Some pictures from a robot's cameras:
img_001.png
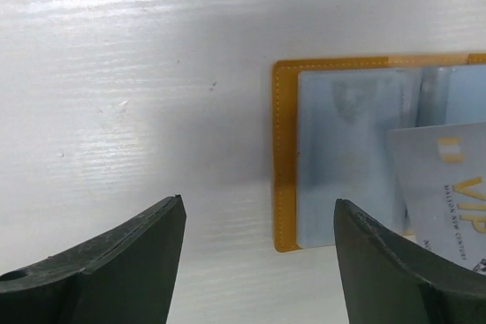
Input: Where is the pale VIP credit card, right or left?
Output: right
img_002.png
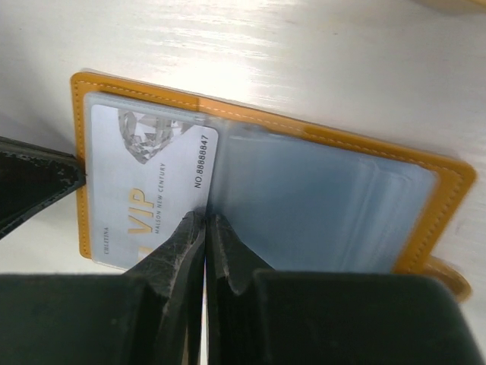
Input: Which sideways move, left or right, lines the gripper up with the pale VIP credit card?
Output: left
